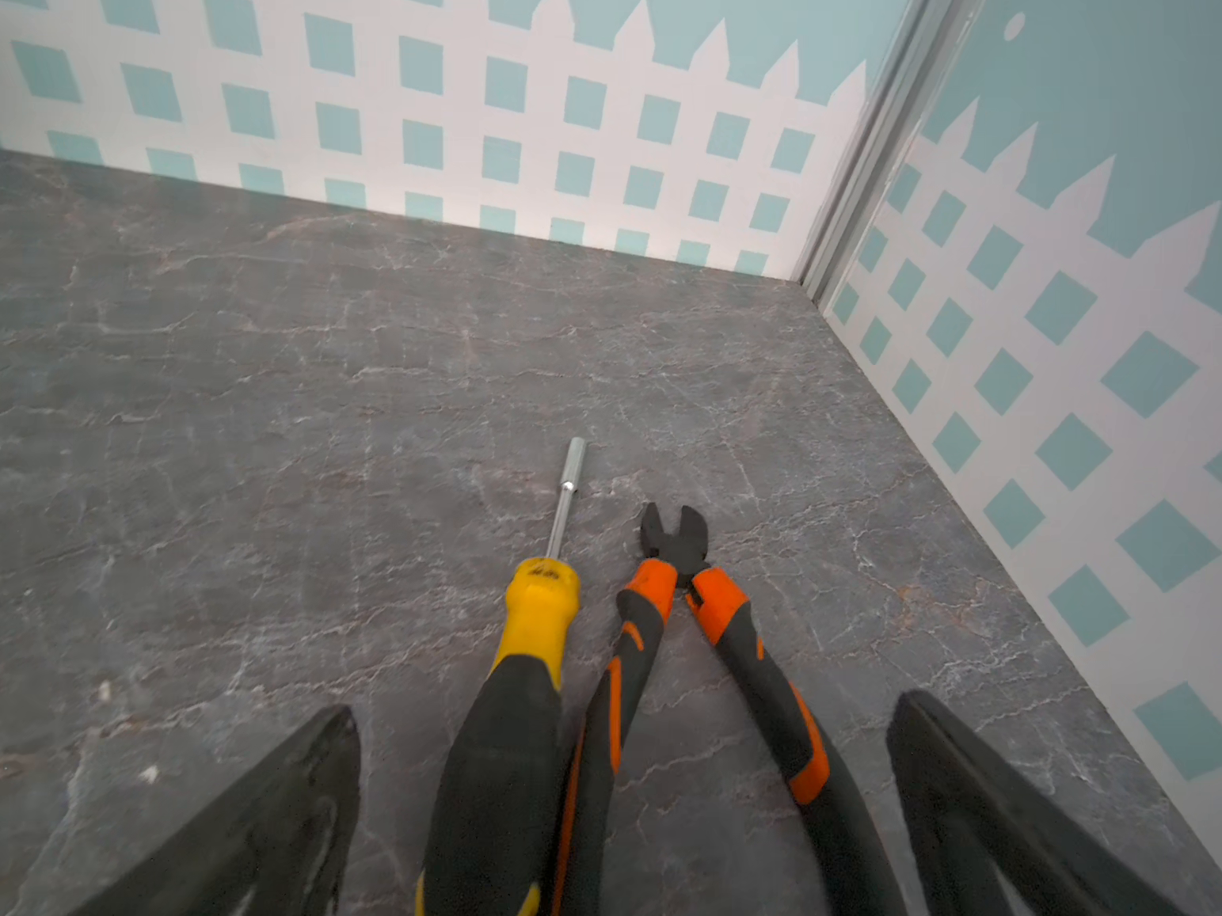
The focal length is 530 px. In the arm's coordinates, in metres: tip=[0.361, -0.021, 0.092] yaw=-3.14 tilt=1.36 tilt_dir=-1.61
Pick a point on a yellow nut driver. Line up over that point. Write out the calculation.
Yellow nut driver: at (540, 600)
Going straight down, the gripper lands at: (571, 864)
Error right in the picture ~ -0.016 m
Error up in the picture ~ 0.068 m
Picture right, in the arm's axes = (cos(yaw), sin(yaw)) = (cos(-3.14), sin(-3.14)) = (-1.000, -0.002)
Picture up, in the arm's axes = (-sin(yaw), cos(yaw)) = (0.002, -1.000)
Move = error right * picture right + error up * picture up = -0.016 * (-1.000, -0.002) + 0.068 * (0.002, -1.000) = (0.016, -0.068) m
Goal = tip + move = (0.361, -0.021) + (0.016, -0.068) = (0.377, -0.089) m
Length of the move = sqrt(0.016**2 + (-0.068)**2) = 0.070 m
Already lined up (within 0.02 m)? 0.070 >= 0.02, so no
